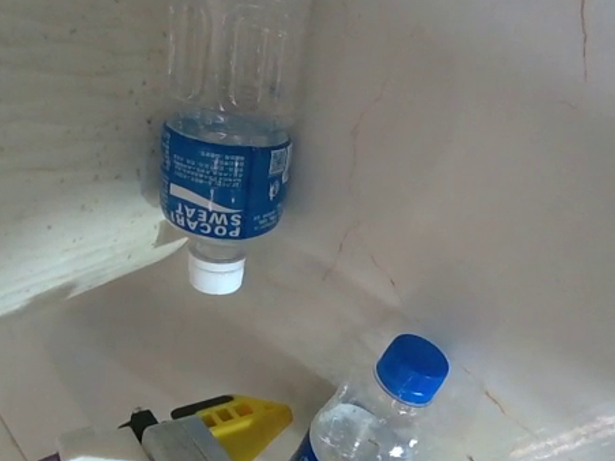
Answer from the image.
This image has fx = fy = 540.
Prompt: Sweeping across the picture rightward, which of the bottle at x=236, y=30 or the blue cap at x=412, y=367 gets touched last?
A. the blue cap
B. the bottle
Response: A

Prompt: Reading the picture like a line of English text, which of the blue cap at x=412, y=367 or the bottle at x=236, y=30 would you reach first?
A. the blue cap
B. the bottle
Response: B

